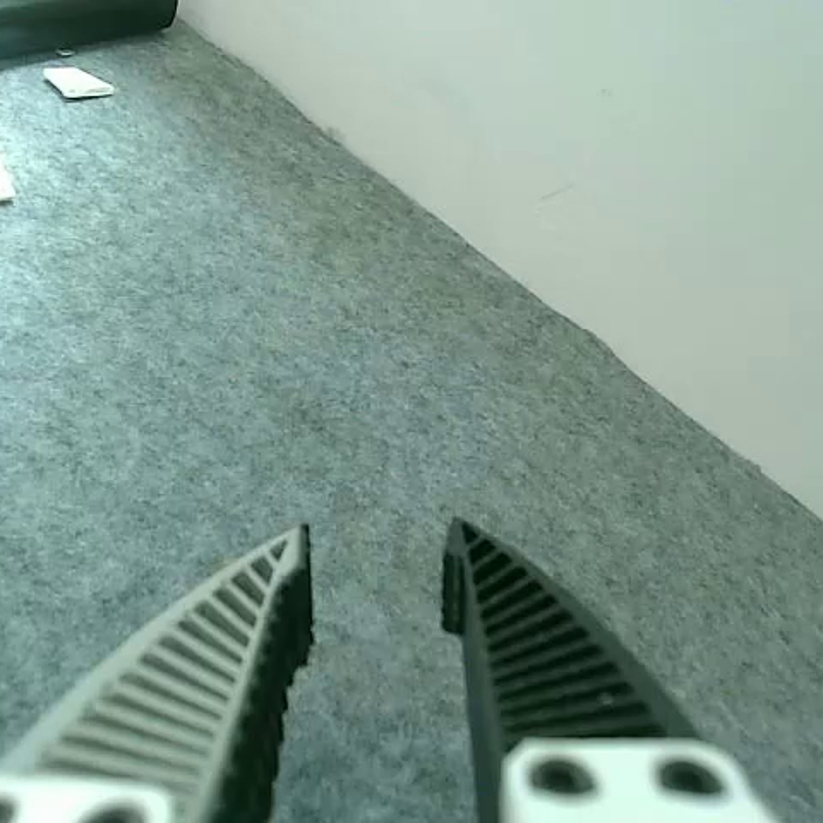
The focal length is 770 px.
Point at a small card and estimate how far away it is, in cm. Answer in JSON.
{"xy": [76, 84], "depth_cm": 38.4}
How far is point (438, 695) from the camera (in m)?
0.246
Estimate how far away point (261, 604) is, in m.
0.106
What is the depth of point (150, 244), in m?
0.333
